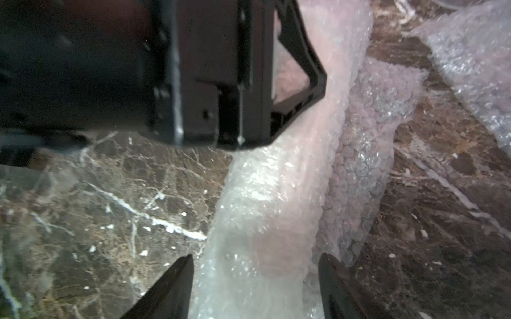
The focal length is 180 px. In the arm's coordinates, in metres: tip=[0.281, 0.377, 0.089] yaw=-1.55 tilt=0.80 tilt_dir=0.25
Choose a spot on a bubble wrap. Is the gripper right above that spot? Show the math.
Bubble wrap: pixel (251, 296)
Spot straight below the gripper: (260, 258)
Gap right in the picture ≈ -0.006 m
Gap up in the picture ≈ -0.021 m
Picture right, in the arm's axes = (cos(yaw), sin(yaw)) = (cos(-1.55), sin(-1.55)) = (0.021, -1.000)
Picture up, in the arm's axes = (-sin(yaw), cos(yaw)) = (1.000, 0.021)
Move = gap right × picture right + gap up × picture up = -0.006 × (0.021, -1.000) + (-0.021) × (1.000, 0.021) = (-0.021, 0.006) m
Target = tip + move = (0.281, 0.377) + (-0.021, 0.006) = (0.260, 0.383) m
Distance to move = √((-0.021)² + 0.006²) = 0.022 m
Lined up (within 0.02 m)? 0.022 ≥ 0.02, so no
